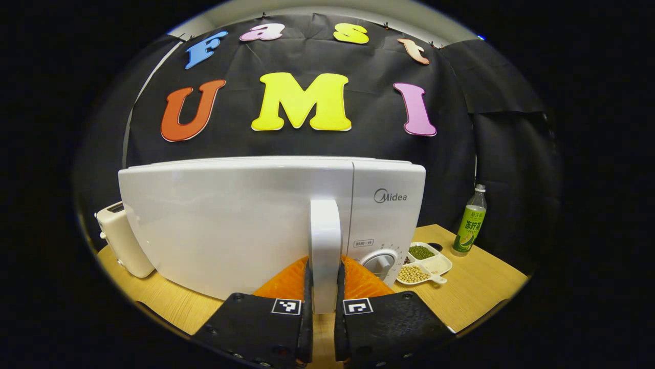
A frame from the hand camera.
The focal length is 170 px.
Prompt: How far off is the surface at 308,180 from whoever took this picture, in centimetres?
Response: The depth is 12.5 cm.

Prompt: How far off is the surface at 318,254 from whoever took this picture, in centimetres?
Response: The depth is 11.0 cm.

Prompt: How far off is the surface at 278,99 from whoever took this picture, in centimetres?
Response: The depth is 46.7 cm.

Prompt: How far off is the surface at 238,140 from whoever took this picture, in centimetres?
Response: The depth is 46.6 cm.

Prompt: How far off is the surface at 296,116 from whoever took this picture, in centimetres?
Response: The depth is 48.6 cm.

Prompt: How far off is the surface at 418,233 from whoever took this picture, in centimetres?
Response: The depth is 43.0 cm.

